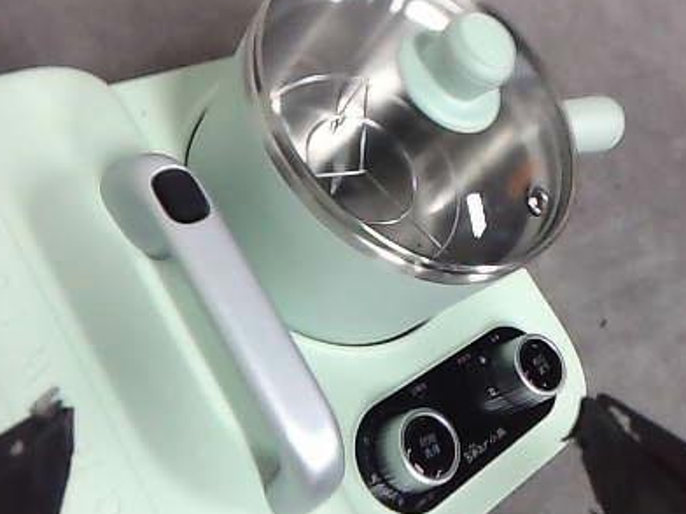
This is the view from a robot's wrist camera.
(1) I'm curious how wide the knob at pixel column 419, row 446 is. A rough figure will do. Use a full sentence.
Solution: Side to side, the width of the knob at pixel column 419, row 446 is about 4 centimeters.
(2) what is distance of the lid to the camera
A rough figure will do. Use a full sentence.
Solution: The picture puts the lid at a depth of 36 centimeters.
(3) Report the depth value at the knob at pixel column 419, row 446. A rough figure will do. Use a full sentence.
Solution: The distance from the camera to the knob at pixel column 419, row 446 is 34 centimeters.
